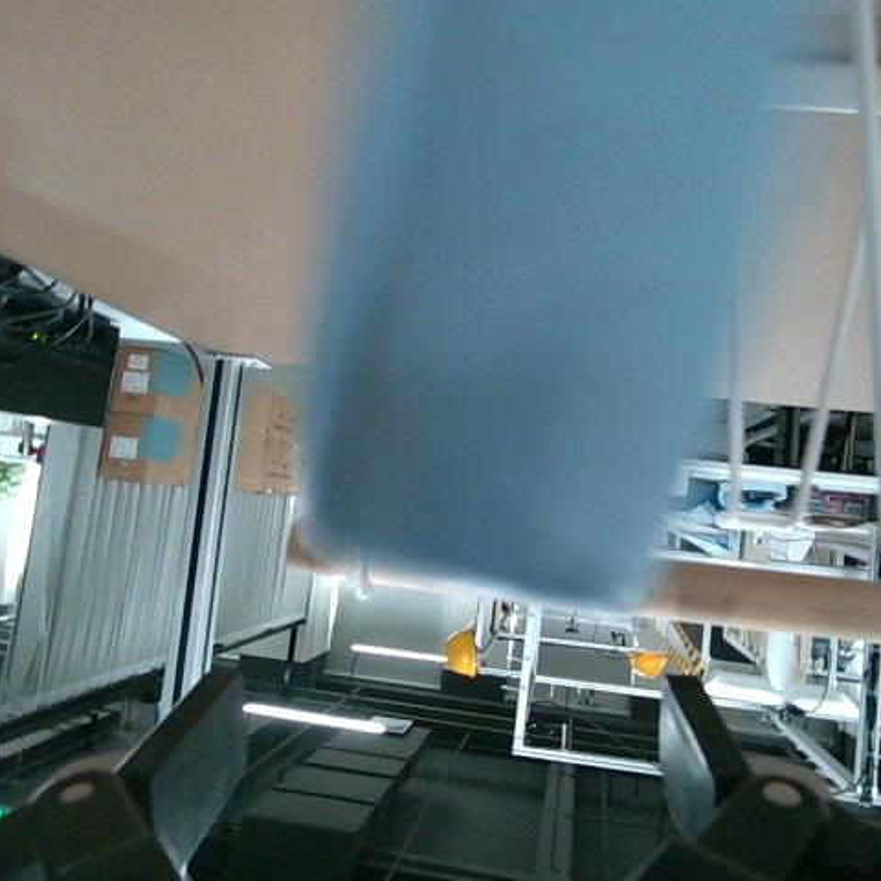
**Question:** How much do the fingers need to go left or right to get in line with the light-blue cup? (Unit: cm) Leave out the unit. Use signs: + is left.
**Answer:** -1.8

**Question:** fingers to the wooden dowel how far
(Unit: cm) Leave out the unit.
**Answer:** 9.4

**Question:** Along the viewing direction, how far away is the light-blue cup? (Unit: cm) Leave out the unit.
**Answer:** 12.9

